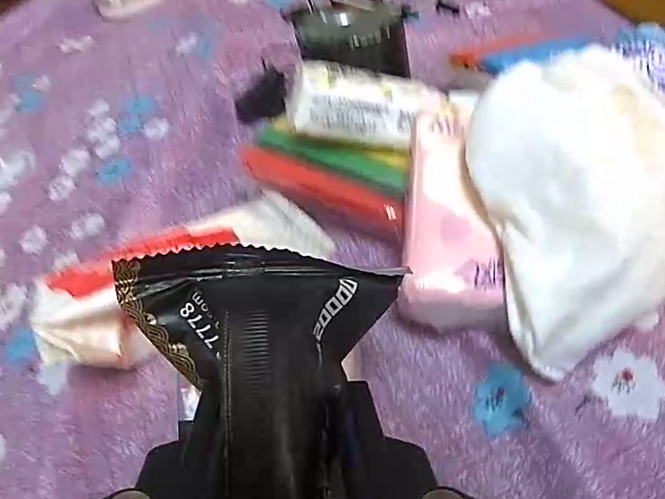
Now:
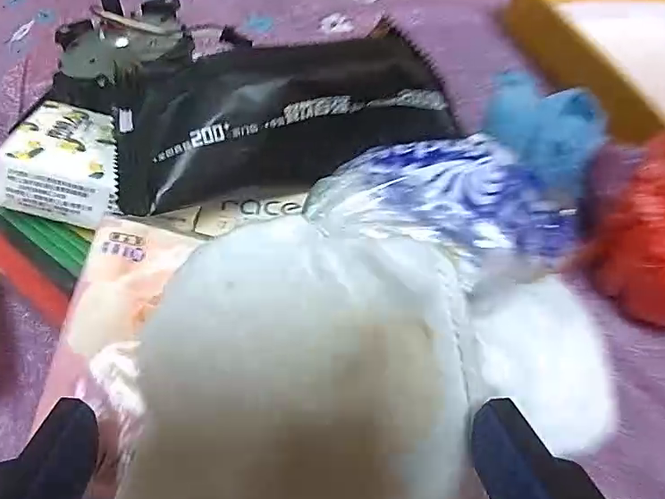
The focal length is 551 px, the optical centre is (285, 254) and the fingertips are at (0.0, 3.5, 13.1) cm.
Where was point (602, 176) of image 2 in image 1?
out of view
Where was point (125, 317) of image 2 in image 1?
[460, 171]
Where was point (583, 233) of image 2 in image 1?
out of view
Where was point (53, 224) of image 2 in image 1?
[343, 146]
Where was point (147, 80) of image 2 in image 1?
[393, 37]
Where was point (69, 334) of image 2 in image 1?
[424, 189]
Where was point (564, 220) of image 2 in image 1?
out of view
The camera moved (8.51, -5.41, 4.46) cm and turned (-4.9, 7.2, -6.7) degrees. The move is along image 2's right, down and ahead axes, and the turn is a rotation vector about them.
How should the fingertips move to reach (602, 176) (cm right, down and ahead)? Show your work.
Match in image 1: out of view, so can't triangulate
Depth by eye ≈ 15.9 cm
Right of the camera ≈ 10.5 cm
Down from the camera ≈ -2.6 cm
From the fingertips = (right, down, depth) - fingertips = (10.5, -2.6, 15.9) - (0.0, 3.5, 13.1) = (10.5, -6.1, 2.8) cm
Would the fingertips close on that exact spot? no
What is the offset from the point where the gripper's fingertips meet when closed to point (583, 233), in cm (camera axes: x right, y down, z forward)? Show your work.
Match in image 1: out of view, so can't triangulate
Depth by eye ≈ 17.2 cm
Right of the camera ≈ 10.4 cm
Down from the camera ≈ -0.7 cm
From the fingertips = (right, down, depth) - fingertips = (10.4, -0.7, 17.2) - (0.0, 3.5, 13.1) = (10.4, -4.2, 4.1) cm
Would the fingertips close on that exact spot? no
